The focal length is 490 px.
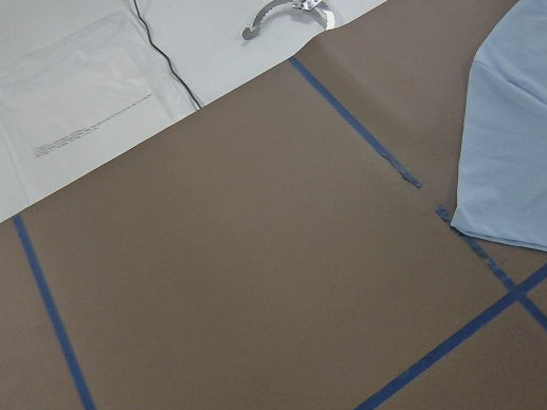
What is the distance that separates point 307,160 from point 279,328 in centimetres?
19.6

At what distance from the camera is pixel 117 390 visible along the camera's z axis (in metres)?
0.48

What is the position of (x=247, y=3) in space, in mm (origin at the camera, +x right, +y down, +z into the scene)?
(-44, -334, 809)

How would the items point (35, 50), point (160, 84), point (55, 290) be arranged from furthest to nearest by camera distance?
point (35, 50) → point (160, 84) → point (55, 290)

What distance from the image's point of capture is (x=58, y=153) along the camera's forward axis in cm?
70.7

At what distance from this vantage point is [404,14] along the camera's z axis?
66.9 cm

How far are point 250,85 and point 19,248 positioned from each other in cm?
34.5

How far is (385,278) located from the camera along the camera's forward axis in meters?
0.50

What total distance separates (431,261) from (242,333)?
0.20 m

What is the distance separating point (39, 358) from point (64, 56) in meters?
0.52

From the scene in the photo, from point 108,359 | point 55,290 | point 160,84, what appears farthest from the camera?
point 160,84

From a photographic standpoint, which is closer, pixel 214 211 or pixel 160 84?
pixel 214 211

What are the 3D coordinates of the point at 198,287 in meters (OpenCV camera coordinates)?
(-0.079, 0.087, 0.516)

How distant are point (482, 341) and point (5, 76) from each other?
0.80 metres

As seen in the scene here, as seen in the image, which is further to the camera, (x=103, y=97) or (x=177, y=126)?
(x=103, y=97)

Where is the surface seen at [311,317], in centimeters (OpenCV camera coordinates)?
(3.7, 11.1, 48.7)

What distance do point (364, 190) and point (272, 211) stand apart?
104 millimetres

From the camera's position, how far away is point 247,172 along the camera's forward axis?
1.881 feet

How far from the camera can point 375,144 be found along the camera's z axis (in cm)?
57.0

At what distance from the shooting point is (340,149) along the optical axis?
0.57m

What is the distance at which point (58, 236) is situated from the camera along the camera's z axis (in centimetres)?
56.6

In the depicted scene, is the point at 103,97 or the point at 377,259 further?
the point at 103,97

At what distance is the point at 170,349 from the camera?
19.29 inches
